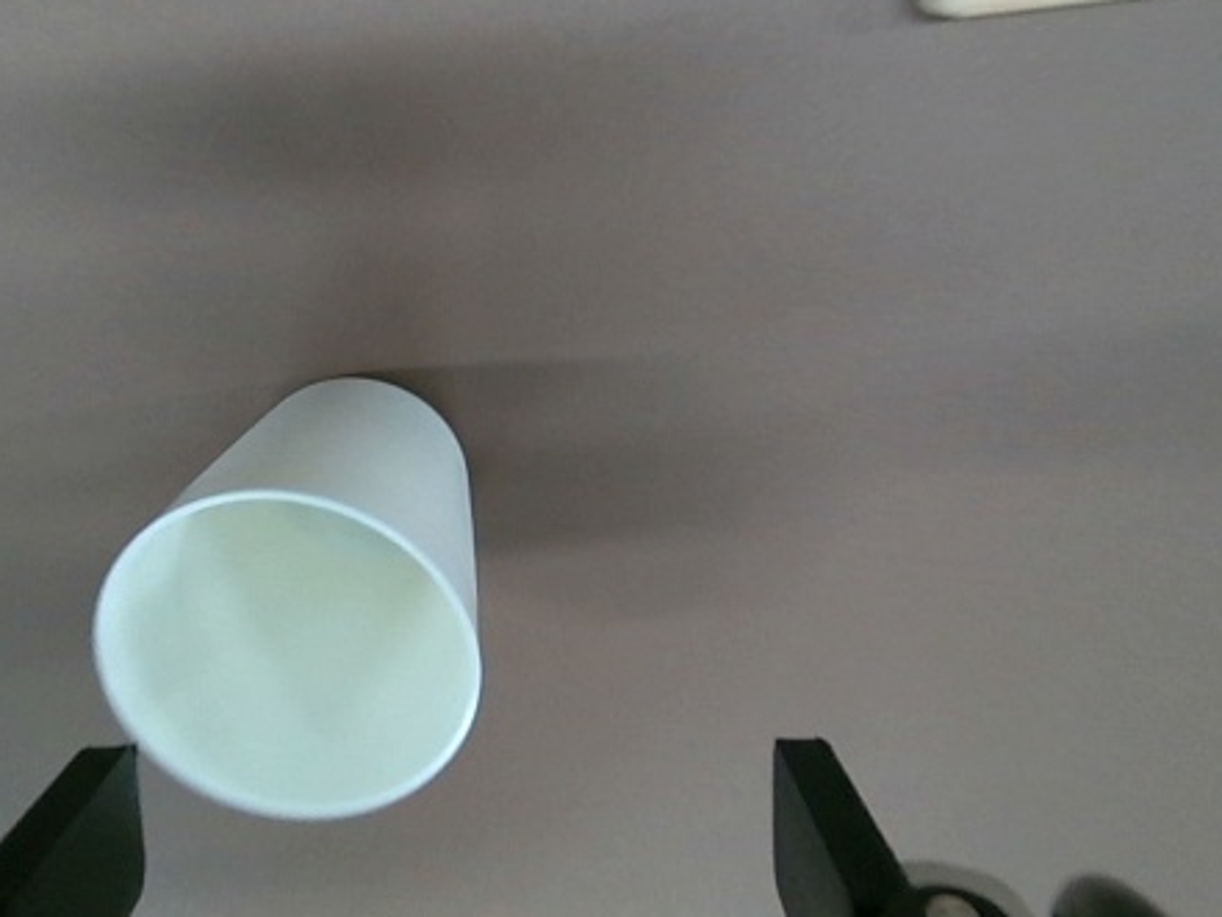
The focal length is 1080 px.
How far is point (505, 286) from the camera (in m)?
0.260
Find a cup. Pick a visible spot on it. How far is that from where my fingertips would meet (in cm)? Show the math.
Where the fingertips would meet: at (456, 757), depth ≈ 16.4 cm
Cup: at (289, 666), depth ≈ 24.1 cm
Forward = object depth − fingertip depth = 24.1 − 16.4 = 7.7 cm
Right of the fingertips ≈ -4.3 cm
Down from the fingertips ≈ 0.8 cm
Total distance = √(forward² + right² + down²) = √(7.7² + (-4.3)² + 0.8²) = 8.9 cm
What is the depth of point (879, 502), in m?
0.278
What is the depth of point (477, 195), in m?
0.252
